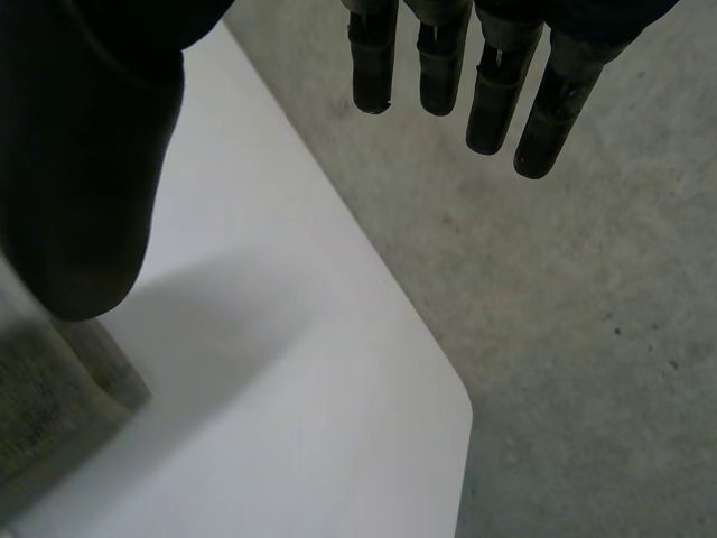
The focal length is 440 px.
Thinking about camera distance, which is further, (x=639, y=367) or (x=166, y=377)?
(x=639, y=367)

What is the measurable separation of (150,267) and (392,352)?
0.950 feet

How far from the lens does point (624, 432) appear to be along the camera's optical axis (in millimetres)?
574

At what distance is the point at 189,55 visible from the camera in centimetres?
48.1

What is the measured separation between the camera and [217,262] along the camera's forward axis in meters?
0.344

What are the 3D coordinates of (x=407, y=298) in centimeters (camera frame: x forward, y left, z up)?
(62.1, -7.4, -4.7)

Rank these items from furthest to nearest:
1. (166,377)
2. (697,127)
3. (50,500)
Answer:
(697,127) > (166,377) > (50,500)

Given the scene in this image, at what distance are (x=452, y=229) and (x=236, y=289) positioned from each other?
33.0cm

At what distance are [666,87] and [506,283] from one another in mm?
274

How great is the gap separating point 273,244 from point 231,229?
0.052m

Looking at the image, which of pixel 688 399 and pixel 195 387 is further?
pixel 688 399

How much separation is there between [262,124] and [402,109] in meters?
0.177

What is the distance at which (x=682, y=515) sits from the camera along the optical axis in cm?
57.6

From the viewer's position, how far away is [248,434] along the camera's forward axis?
277mm

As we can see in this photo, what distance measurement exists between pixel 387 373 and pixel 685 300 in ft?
1.197

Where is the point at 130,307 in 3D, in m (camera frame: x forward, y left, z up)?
(0.261, 0.133, -0.025)

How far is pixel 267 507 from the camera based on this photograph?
0.261 meters

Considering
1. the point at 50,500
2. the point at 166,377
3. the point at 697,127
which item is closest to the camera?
the point at 50,500

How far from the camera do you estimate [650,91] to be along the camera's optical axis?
0.472m

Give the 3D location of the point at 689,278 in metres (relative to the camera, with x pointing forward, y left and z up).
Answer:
(0.505, -0.387, -0.015)

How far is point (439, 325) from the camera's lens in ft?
2.041

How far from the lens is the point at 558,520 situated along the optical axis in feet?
2.092

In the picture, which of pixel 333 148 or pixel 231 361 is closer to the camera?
pixel 231 361
